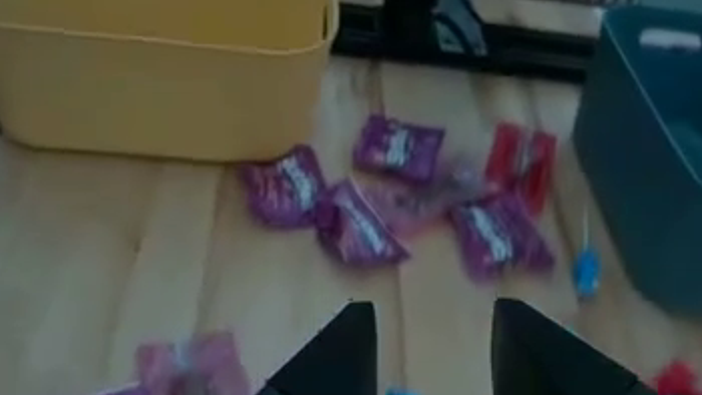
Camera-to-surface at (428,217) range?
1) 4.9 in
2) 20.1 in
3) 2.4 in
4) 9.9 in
2) 20.1 in

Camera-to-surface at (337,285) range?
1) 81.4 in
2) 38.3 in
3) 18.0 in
3) 18.0 in

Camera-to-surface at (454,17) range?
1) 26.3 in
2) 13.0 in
1) 26.3 in

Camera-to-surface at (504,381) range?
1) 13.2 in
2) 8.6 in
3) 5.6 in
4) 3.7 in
4) 3.7 in

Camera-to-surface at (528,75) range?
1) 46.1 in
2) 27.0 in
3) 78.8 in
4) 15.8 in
2) 27.0 in

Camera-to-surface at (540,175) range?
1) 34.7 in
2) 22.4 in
2) 22.4 in

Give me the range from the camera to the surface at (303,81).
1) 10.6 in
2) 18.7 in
2) 18.7 in

